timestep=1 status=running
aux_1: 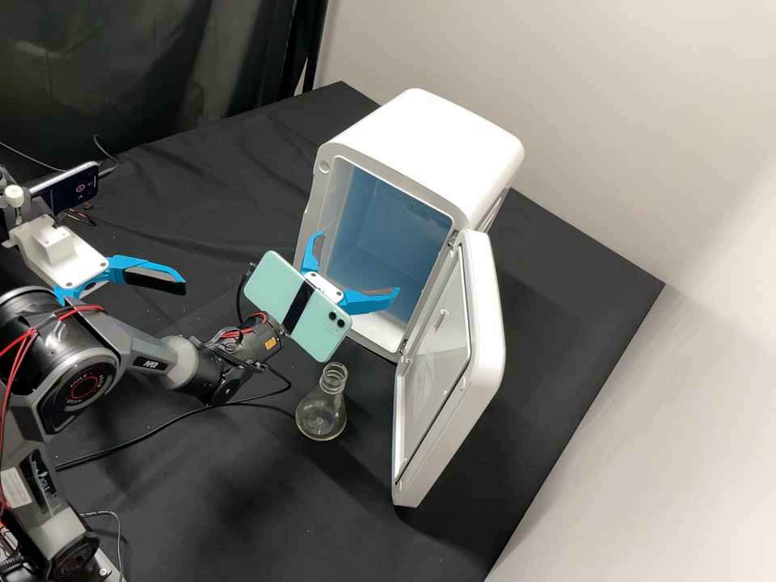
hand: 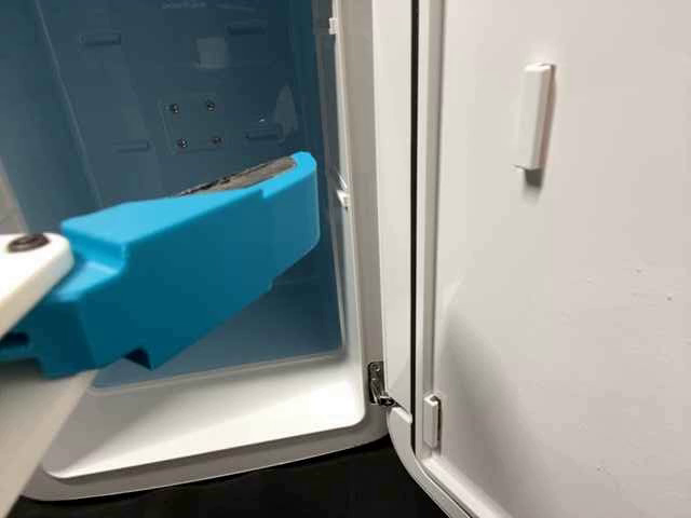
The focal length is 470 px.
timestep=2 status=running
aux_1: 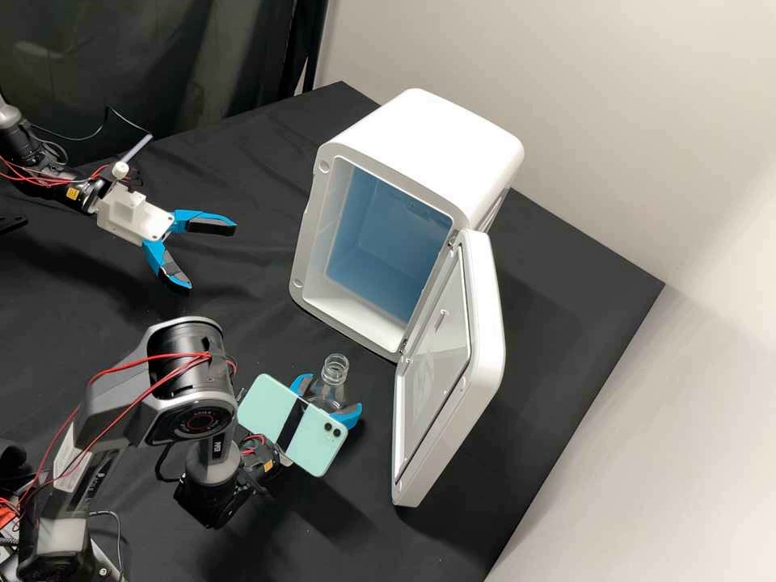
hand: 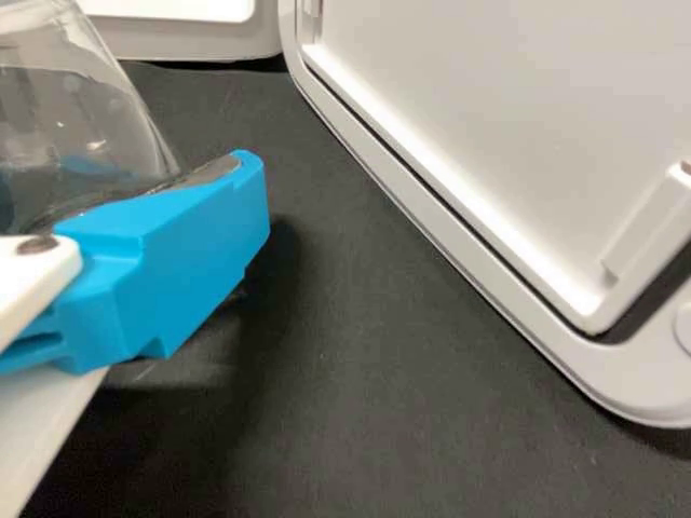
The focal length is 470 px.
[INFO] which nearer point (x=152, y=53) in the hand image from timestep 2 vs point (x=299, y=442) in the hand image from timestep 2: Point (x=299, y=442) in the hand image from timestep 2.
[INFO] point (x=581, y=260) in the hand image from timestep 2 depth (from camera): 0.143 m.
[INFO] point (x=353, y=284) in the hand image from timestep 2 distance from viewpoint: 0.190 m.
